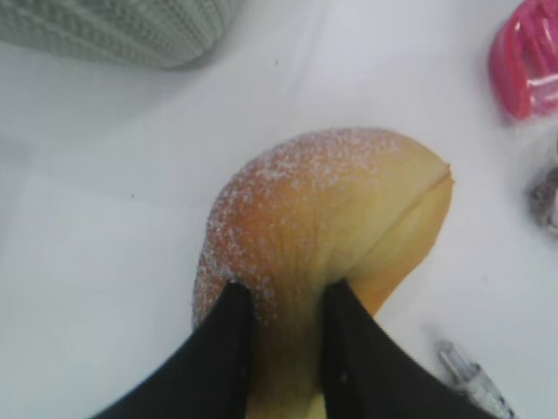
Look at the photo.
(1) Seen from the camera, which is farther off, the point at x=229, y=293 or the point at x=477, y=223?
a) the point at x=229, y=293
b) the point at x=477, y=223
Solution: b) the point at x=477, y=223
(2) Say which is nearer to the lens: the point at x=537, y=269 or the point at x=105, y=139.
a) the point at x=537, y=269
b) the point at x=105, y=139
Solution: a) the point at x=537, y=269
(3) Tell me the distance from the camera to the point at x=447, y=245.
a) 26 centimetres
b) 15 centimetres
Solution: b) 15 centimetres
